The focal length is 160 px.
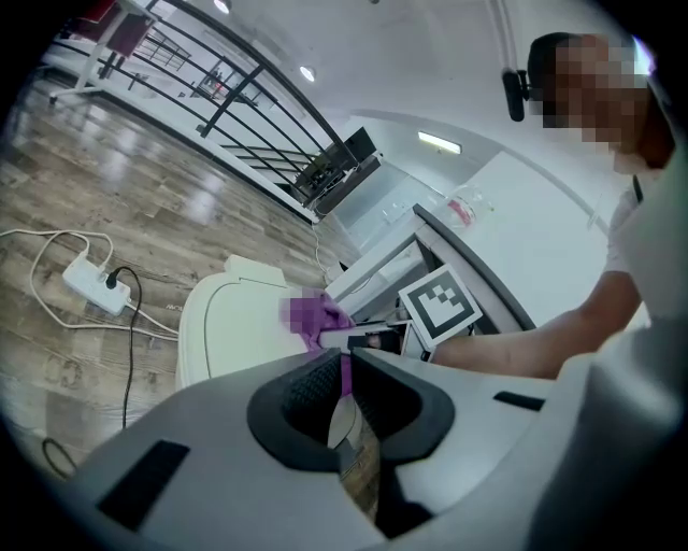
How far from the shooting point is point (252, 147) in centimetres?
219.0

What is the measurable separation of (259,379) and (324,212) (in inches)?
92.71

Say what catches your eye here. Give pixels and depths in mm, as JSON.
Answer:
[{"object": "bin", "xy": [232, 329], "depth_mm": 147}, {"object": "cloth", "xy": [313, 315], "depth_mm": 213}]

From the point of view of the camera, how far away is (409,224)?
1.682ft

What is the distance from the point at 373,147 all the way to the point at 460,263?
5.030m

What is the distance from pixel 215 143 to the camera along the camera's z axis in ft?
3.735

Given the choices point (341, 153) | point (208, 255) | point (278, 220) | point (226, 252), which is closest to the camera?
point (208, 255)

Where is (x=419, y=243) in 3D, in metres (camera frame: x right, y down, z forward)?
(0.302, -0.108, 0.609)

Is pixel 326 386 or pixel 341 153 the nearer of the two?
pixel 326 386

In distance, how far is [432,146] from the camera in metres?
2.883

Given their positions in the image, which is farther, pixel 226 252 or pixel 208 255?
pixel 226 252

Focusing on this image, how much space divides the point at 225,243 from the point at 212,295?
0.760 meters

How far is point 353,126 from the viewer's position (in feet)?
10.913

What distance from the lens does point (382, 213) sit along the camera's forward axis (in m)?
3.824

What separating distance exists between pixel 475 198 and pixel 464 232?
0.784ft

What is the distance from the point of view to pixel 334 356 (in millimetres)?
97

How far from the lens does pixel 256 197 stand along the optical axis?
137.8cm

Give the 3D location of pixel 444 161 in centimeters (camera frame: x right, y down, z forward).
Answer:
(220.1, -238.1, 283.4)
